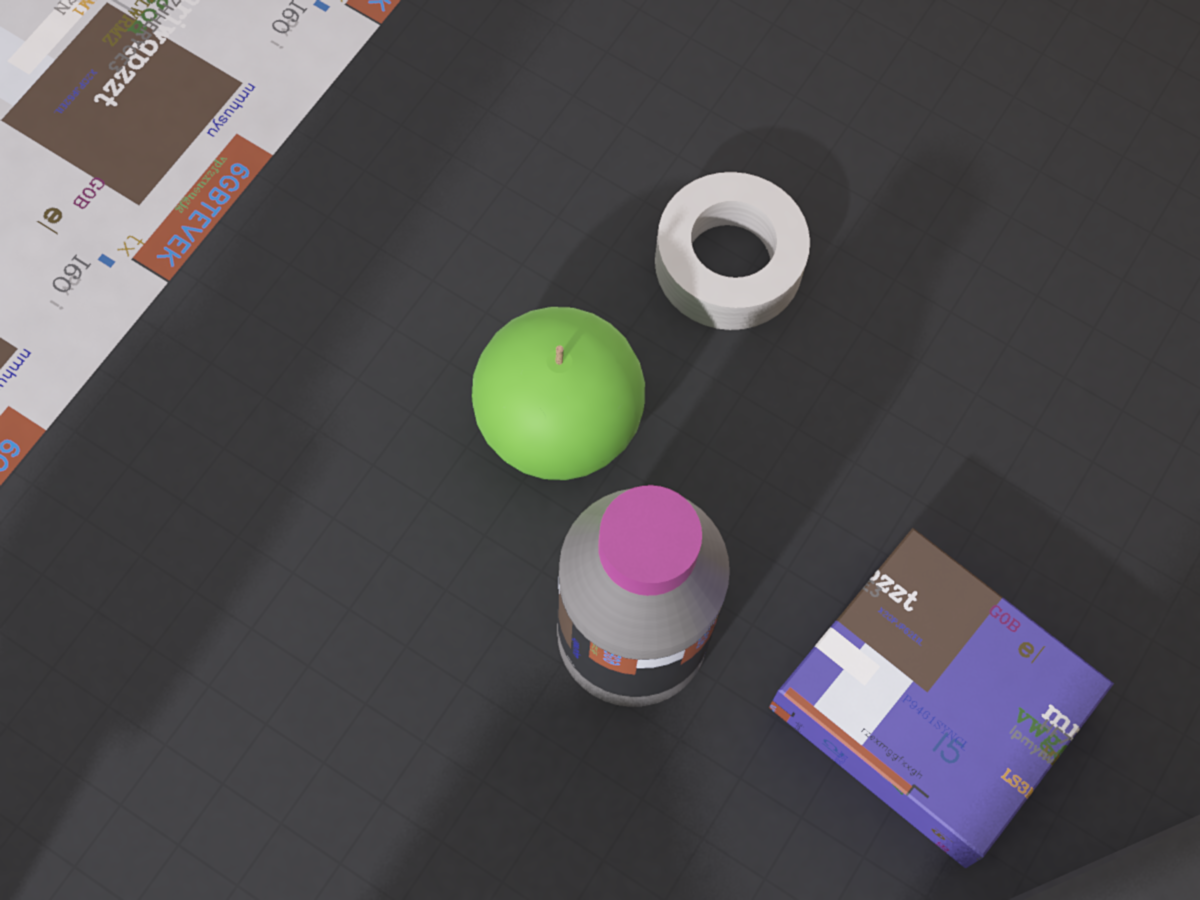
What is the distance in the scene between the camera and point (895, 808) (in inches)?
23.54

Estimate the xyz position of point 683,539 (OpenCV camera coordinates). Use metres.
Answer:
(0.024, 0.026, 0.517)

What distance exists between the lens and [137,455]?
0.639 m

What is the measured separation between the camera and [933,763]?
0.580 metres

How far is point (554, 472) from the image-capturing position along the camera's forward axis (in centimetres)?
61.0

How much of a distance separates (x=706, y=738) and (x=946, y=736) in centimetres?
8.1

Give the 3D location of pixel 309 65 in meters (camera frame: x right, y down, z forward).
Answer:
(-0.239, -0.317, 1.460)

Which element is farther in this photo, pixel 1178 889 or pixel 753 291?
pixel 753 291

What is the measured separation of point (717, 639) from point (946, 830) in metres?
0.102

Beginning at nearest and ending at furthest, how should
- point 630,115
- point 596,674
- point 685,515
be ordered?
1. point 685,515
2. point 596,674
3. point 630,115

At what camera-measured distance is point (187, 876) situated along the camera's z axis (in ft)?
1.924

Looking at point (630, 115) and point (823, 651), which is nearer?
point (823, 651)

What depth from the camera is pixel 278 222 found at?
0.674m

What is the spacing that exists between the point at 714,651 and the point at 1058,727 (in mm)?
118

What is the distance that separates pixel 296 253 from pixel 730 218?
165mm

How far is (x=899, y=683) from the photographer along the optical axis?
0.590 metres

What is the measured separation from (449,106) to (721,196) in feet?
0.381

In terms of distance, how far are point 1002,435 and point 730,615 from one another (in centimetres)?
12.3

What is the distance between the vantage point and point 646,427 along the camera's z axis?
648mm

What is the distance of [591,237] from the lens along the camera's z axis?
67.6cm

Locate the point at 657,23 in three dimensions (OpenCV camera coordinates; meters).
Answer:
(0.023, -0.171, 0.711)

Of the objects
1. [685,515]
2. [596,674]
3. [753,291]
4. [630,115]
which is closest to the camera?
[685,515]
